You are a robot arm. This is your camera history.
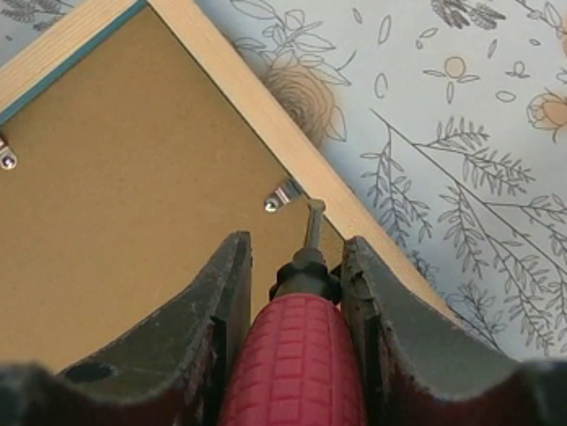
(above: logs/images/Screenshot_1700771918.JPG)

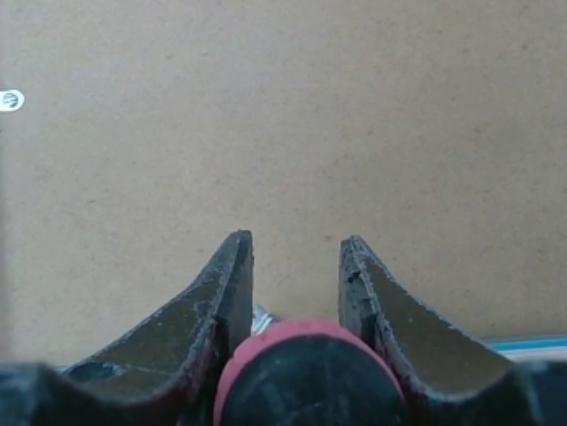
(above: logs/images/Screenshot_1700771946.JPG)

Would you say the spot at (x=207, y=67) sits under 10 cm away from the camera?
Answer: No.
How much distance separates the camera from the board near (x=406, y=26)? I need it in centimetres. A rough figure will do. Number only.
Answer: 21
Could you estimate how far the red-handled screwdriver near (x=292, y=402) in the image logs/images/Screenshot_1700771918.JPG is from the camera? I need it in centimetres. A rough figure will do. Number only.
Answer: 9
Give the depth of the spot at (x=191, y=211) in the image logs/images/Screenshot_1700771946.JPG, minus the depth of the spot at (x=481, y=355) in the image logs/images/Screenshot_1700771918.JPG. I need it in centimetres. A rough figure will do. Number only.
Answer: 14
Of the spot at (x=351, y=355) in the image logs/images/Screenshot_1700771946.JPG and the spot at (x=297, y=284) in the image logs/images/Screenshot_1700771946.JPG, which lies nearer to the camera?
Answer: spot at (x=351, y=355) in the image logs/images/Screenshot_1700771946.JPG
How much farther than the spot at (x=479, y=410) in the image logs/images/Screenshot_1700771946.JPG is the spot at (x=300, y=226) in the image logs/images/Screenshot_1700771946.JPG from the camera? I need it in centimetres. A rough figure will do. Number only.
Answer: 19
